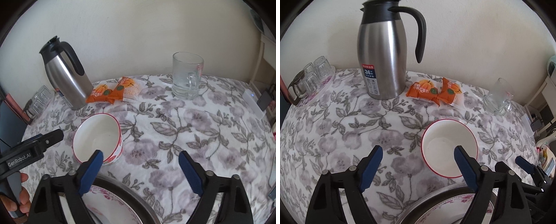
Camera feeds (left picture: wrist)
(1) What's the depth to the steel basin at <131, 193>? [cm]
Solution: 12.5
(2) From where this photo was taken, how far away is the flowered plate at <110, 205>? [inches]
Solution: 5.5
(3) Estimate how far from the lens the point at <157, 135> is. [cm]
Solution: 23.0
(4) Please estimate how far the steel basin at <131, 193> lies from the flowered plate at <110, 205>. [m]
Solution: 0.065
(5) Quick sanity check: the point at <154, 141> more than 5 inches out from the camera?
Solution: Yes.
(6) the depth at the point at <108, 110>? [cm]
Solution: 30.2
